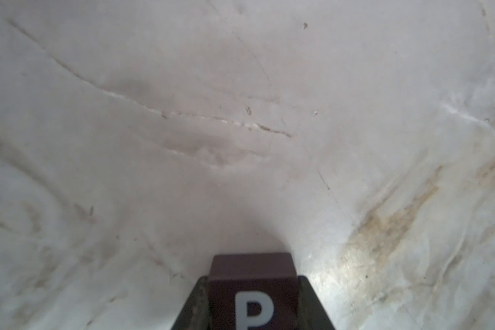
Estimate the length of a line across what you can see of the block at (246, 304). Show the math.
Real span ≈ 2.9 cm
Edge pixels: (209, 306), (297, 303)
Span in the image = √((297 − 209)² + (306 − 303)²) = 88 px
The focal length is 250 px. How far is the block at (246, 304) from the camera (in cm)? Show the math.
Distance from the camera = focal length × real span ÷ span in the image = 250 × 2.9 ÷ 88 = 8.2 cm
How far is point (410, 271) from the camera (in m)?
0.101
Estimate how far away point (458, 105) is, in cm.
9.5
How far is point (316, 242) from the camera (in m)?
0.095
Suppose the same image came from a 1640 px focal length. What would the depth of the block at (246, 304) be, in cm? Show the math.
Distance from the camera = focal length × real span ÷ span in the image = 1640 × 2.9 ÷ 88 = 54.0 cm
